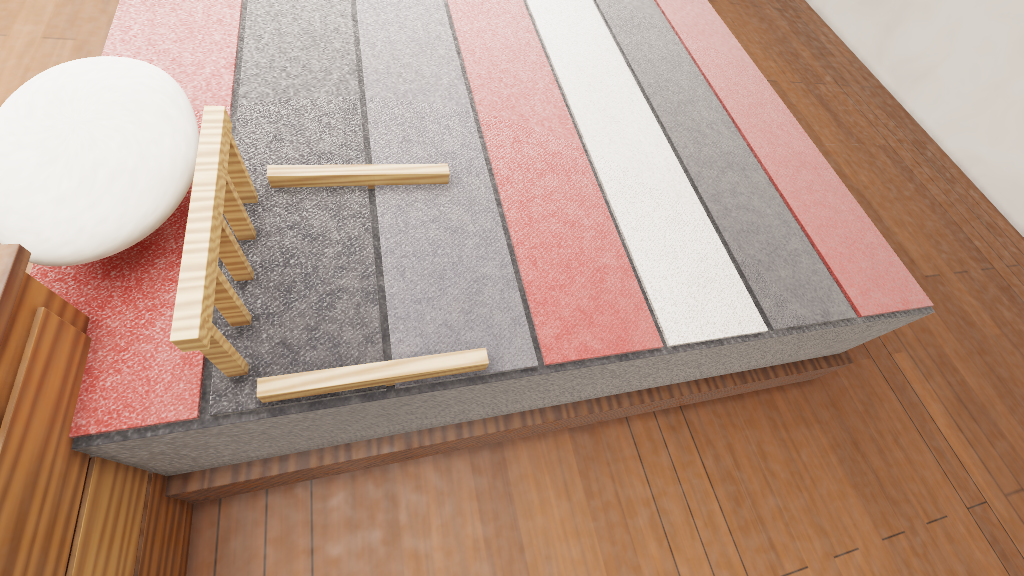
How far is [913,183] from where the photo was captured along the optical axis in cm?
308.6

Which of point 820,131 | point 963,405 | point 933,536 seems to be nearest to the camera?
point 933,536

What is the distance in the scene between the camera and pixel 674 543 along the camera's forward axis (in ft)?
5.117

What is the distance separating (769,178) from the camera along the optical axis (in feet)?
5.616

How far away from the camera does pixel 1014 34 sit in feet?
9.809

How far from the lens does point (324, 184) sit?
1228 millimetres

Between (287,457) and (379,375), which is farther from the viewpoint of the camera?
(287,457)

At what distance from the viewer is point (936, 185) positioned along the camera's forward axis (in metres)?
3.137

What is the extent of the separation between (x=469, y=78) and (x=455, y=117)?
9.03 inches

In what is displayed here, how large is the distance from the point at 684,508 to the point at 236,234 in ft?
5.662

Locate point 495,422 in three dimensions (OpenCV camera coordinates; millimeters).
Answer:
(-54, 439, 1420)

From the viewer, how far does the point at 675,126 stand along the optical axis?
1.735m

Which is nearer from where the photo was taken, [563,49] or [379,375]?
[379,375]

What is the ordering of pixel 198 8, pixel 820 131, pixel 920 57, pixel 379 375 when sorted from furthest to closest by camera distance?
1. pixel 920 57
2. pixel 820 131
3. pixel 198 8
4. pixel 379 375

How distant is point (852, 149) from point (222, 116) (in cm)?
383.6

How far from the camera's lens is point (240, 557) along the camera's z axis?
1.287 meters

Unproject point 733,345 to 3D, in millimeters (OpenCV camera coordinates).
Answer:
(660, 171, 1297)

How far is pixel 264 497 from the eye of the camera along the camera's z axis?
1.372m

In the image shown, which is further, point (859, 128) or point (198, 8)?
point (859, 128)

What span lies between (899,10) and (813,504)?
418.4cm

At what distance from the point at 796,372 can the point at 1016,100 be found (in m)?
3.103

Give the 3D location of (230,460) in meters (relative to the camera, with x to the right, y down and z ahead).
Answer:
(-0.755, 0.463, 1.168)

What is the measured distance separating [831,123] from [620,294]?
3.140 metres
